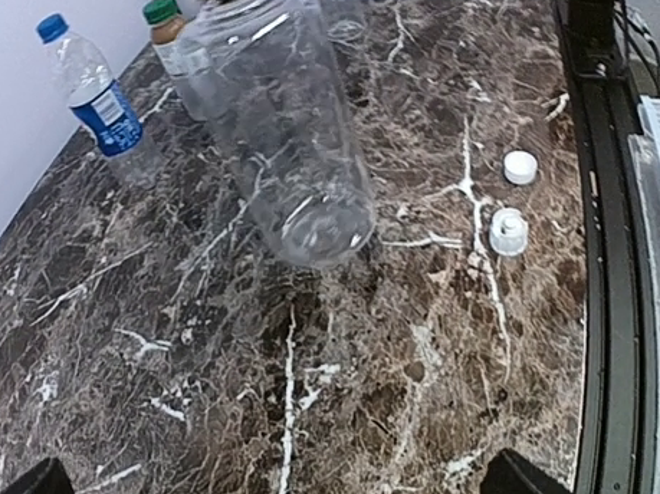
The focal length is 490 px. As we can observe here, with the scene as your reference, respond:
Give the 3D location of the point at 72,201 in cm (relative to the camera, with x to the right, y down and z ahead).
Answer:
(-33.6, -5.8, 58.4)

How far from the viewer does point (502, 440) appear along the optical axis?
31.1 cm

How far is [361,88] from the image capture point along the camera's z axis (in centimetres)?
58.1

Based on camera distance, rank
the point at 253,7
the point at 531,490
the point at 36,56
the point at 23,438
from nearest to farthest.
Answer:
the point at 531,490 → the point at 253,7 → the point at 23,438 → the point at 36,56

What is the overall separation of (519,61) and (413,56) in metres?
0.138

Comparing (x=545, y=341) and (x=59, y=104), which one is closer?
(x=545, y=341)

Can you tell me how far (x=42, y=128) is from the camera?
66.8 centimetres

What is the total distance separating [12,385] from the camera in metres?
0.423

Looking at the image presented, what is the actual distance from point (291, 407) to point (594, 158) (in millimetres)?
363

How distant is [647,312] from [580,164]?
0.166 meters

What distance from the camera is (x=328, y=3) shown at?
0.617 m

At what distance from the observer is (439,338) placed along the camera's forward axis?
0.369m

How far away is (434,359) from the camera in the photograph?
35.9 cm

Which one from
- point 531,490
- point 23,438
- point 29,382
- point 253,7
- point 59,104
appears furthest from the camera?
point 59,104

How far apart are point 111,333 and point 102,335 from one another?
11mm

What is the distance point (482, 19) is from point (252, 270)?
481mm

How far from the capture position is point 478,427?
321 millimetres

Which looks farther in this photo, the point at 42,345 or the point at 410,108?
the point at 410,108

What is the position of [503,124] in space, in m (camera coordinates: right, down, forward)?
(0.186, -0.127, 0.491)

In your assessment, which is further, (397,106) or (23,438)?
(397,106)

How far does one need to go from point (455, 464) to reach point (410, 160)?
0.297 meters

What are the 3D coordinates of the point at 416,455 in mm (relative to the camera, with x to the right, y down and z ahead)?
(62, 144, 319)

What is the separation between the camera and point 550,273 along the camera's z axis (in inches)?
14.88
